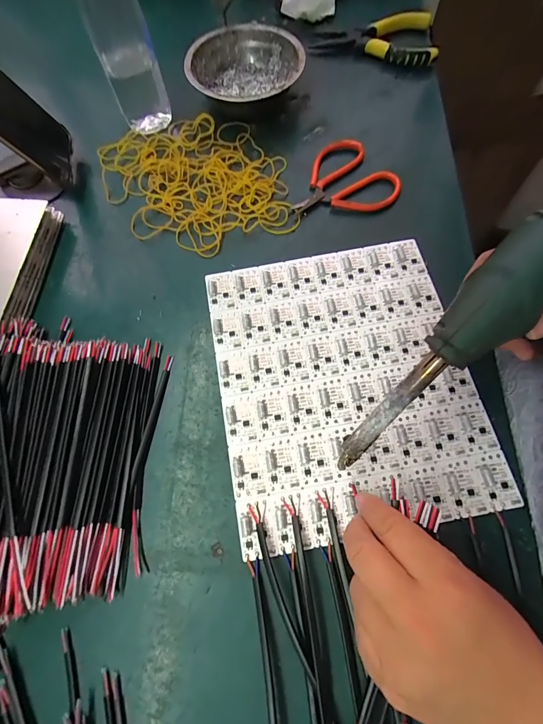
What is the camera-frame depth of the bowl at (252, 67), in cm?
37.2
